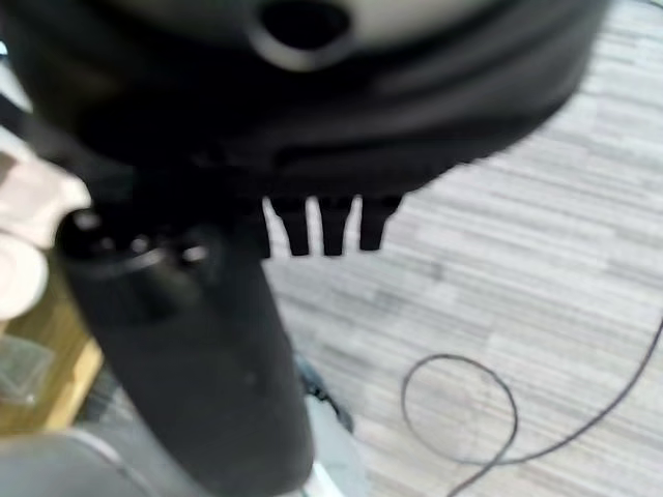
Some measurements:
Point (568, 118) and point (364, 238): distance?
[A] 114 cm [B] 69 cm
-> B
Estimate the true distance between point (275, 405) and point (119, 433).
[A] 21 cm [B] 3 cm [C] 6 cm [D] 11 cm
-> C
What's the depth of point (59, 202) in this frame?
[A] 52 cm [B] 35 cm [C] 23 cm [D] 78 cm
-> B
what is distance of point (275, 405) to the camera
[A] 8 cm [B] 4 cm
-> A
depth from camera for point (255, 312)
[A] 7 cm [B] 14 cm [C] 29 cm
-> A
